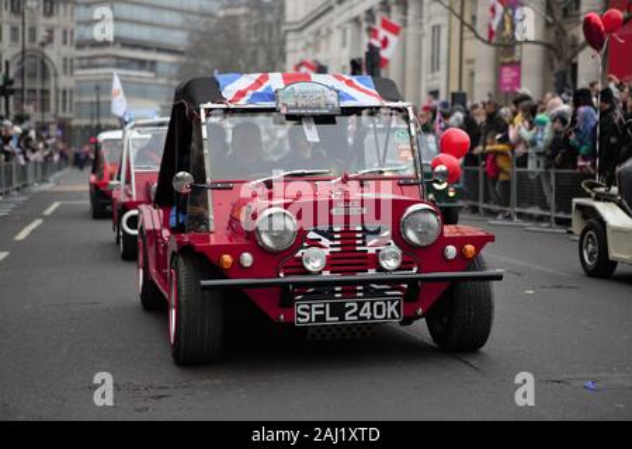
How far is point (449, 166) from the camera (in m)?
10.000
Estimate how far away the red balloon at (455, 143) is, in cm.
973.4
